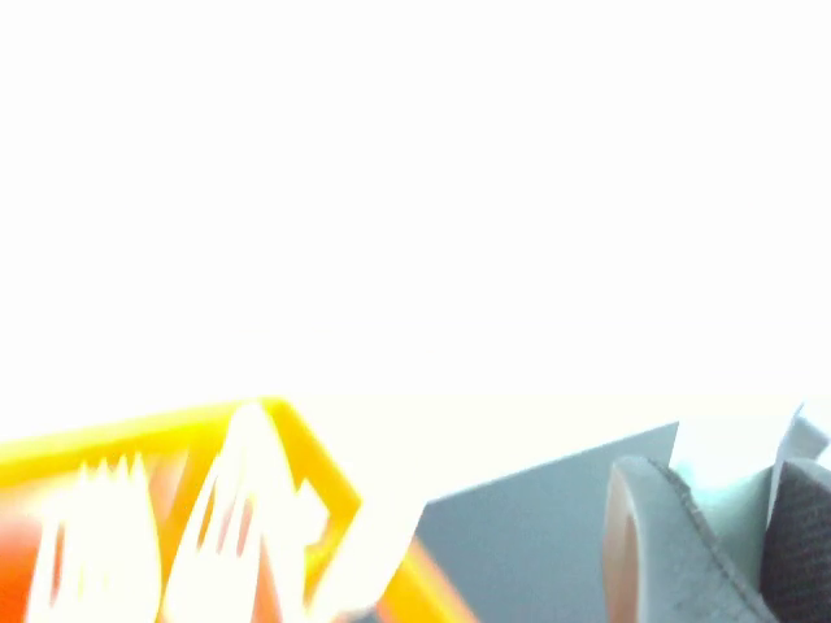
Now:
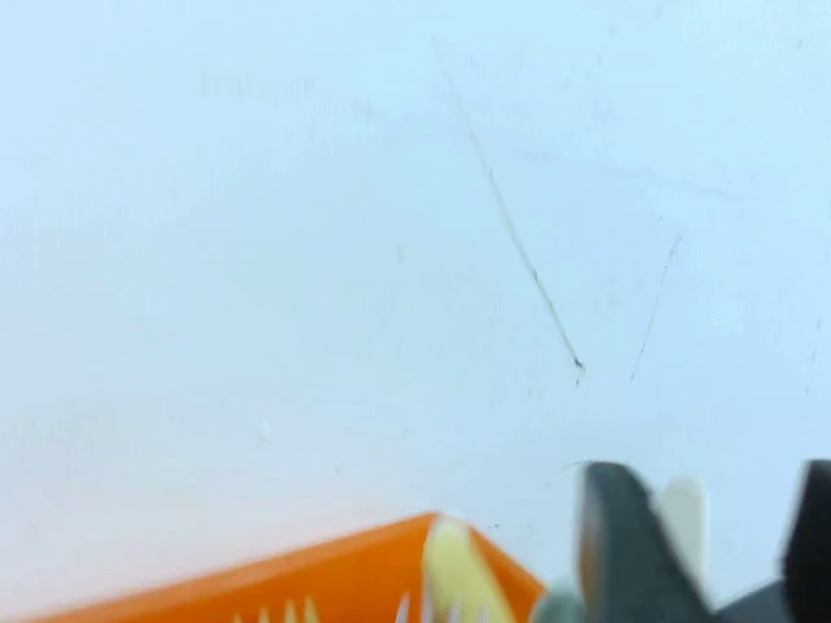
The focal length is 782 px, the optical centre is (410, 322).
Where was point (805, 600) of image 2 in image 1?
on the gripper
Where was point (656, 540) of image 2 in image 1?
on the gripper
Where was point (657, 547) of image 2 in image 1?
on the gripper
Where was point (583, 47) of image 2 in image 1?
out of view
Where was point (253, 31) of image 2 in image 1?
out of view
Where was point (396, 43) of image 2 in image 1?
out of view
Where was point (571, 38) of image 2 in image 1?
out of view
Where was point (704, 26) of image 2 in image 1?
out of view
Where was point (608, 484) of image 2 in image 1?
on the gripper
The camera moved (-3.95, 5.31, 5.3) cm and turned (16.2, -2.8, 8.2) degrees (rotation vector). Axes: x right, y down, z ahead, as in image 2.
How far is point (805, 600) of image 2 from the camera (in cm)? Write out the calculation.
Same point in image 1: it moves with the camera, so can't triangulate
Depth ~ 11.0 cm
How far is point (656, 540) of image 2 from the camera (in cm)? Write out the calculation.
Same point in image 1: it moves with the camera, so can't triangulate
Depth ~ 8.7 cm
